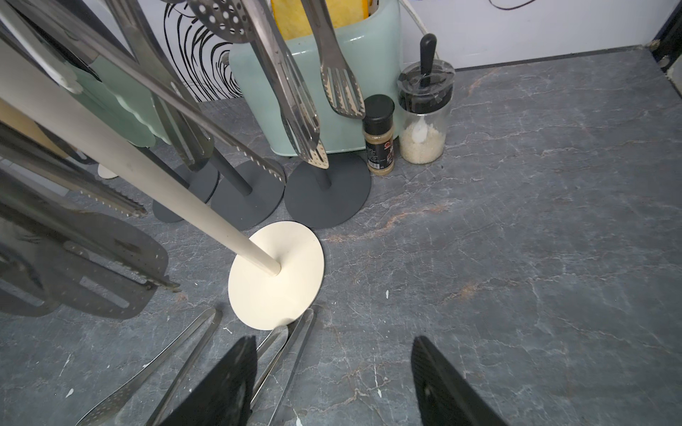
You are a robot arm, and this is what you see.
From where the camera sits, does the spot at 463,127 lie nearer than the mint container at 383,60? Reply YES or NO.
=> NO.
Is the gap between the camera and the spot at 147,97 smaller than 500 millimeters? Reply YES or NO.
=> YES.
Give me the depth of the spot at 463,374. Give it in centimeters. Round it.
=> 23 centimeters from the camera.
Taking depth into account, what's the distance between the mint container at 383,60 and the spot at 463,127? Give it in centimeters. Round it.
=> Just about 17 centimeters.
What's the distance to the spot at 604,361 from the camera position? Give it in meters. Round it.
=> Looks like 0.21 meters.
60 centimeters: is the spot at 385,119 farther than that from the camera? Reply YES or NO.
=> NO.
